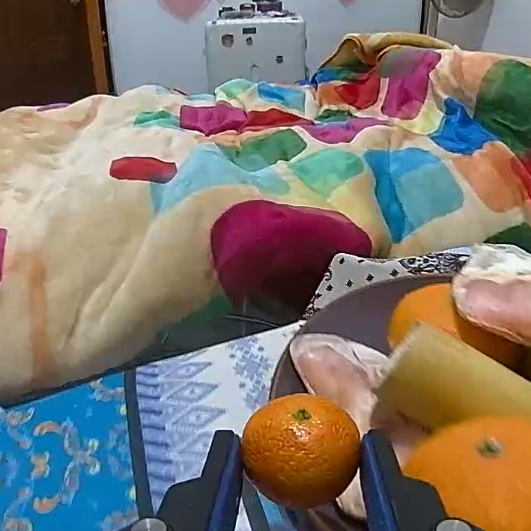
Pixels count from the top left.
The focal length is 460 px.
- Going to the small mandarin at (299, 449) after the banana, would the gripper head right or left?
1: left
2: right
- 1
- Measured horizontally, which is nearer the left border of the photo: the banana or the small mandarin at (299, 449)?
1: the small mandarin
2: the banana
- 1
